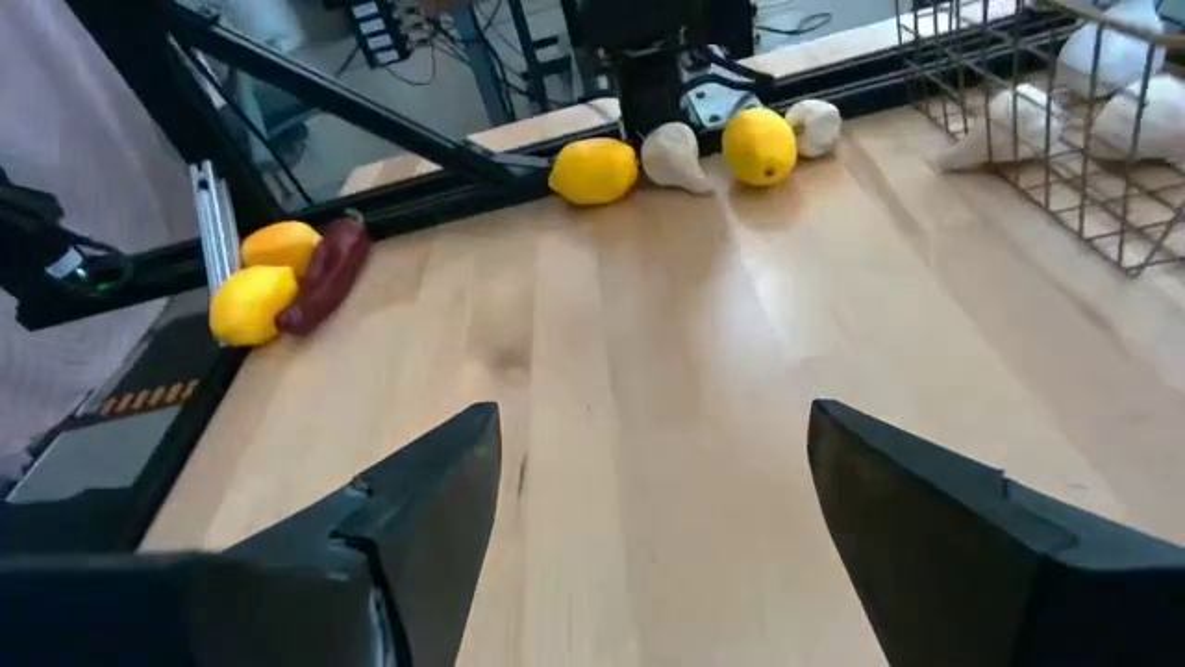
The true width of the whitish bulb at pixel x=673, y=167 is 4.2 centimetres.
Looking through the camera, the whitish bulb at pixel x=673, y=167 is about 45.6 centimetres away.
